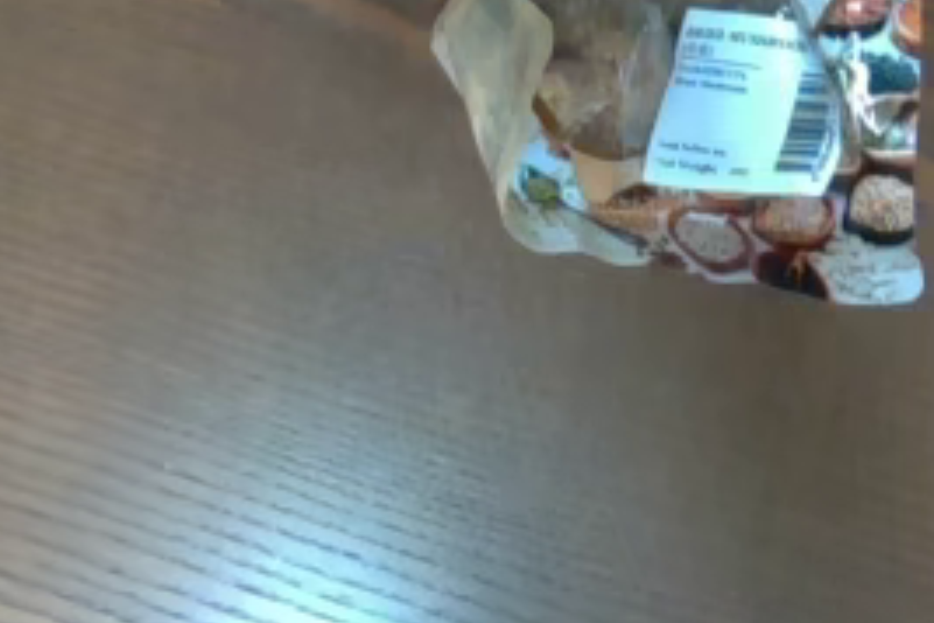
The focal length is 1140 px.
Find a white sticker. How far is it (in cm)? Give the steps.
Pixel: (750, 110)
Edges: (738, 194), (756, 16)
Apparent size = √((756 − 738)² + (194 − 16)²) = 179 px
Physical size ≈ 4.0 cm
Distance = focal length × physical size ÷ apparent size = 1140 × 4.0 ÷ 179 = 25.5 cm
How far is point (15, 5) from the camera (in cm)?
29.1
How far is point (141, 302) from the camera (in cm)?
29.6
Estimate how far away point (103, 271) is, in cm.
29.6
